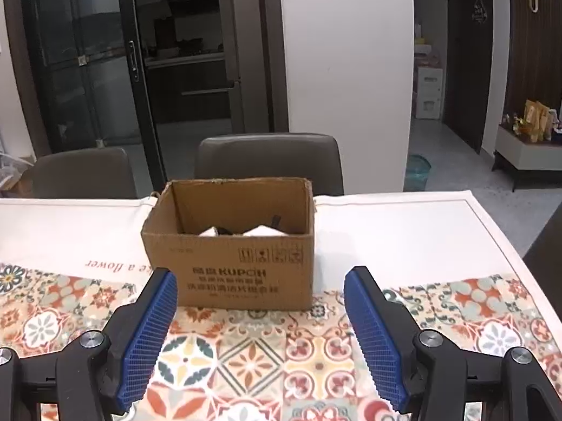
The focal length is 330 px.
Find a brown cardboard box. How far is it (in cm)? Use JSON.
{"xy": [235, 270], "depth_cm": 43.7}
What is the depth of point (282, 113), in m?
1.527
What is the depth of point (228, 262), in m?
0.430
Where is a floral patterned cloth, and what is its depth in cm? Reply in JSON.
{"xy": [253, 389], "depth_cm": 36.2}
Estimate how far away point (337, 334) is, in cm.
43.0
